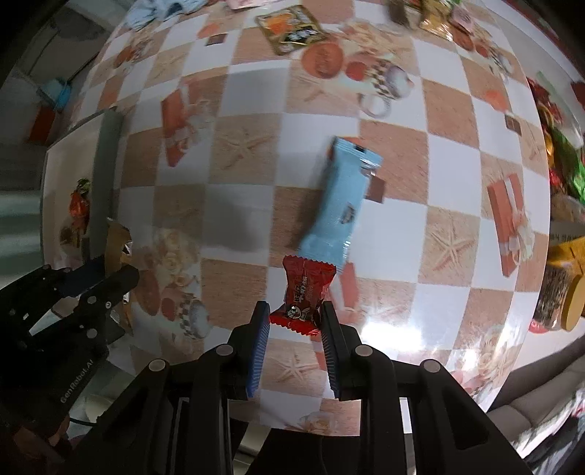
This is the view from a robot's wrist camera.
What distance is pixel 353,314 from the camera at? -> Depth: 204 mm.
What distance is pixel 256,205 from the camera at? -> Depth: 206 mm.
What distance is pixel 146,128 from the camera at? -> Depth: 214 mm.
What distance is pixel 424,86 from the camera at? -> Depth: 164 mm.
What distance is pixel 302,197 from the camera at? -> Depth: 201 mm.
What distance is pixel 252,289 from the camera at? -> Depth: 215 mm.
